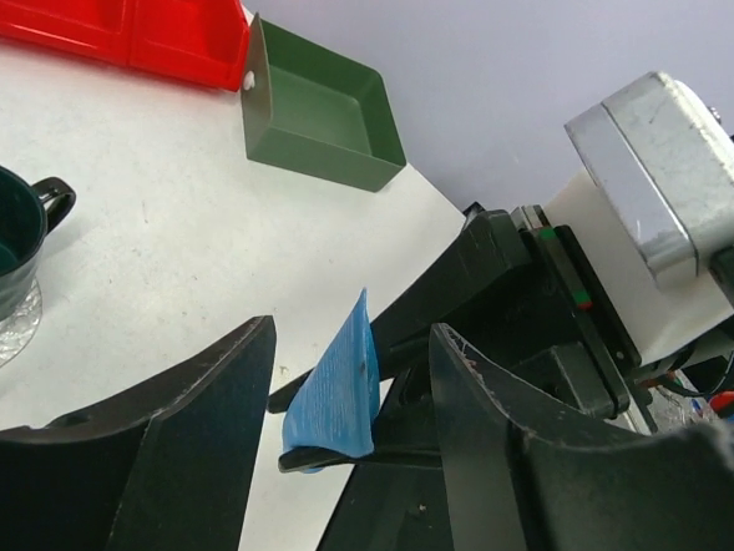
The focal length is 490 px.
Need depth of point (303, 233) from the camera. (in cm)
55.2 centimeters
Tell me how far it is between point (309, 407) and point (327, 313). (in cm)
34.1 centimeters
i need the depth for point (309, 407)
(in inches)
7.0 inches
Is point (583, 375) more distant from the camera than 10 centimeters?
Yep
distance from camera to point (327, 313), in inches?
20.4 inches
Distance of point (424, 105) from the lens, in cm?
72.2 centimeters
